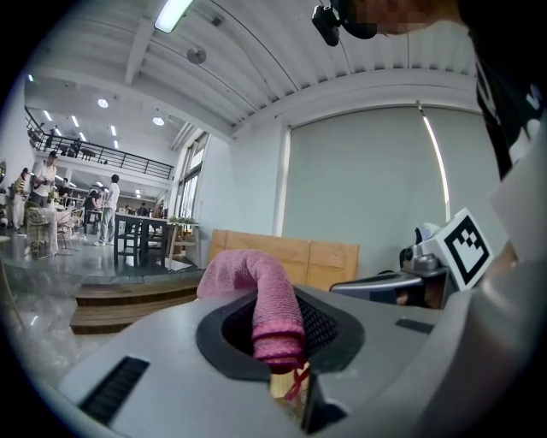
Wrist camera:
**Question:** The pink cloth at (267, 298) is less than 0.5 feet from camera, true?
Options: Yes | No
**Answer:** Yes

**Question:** Pixel (293, 218) is less than 2 feet from camera, true?
Options: No | Yes
**Answer:** No

**Question:** Pixel (177, 257) is less than 3.2 feet from camera, true?
Options: Yes | No
**Answer:** No

**Question:** Pixel (307, 186) is less than 3 feet from camera, true?
Options: Yes | No
**Answer:** No

**Question:** Pixel (362, 186) is less than 1.7 feet from camera, true?
Options: No | Yes
**Answer:** No

**Question:** Pixel (286, 234) is less than 9 feet from camera, true?
Options: No | Yes
**Answer:** Yes

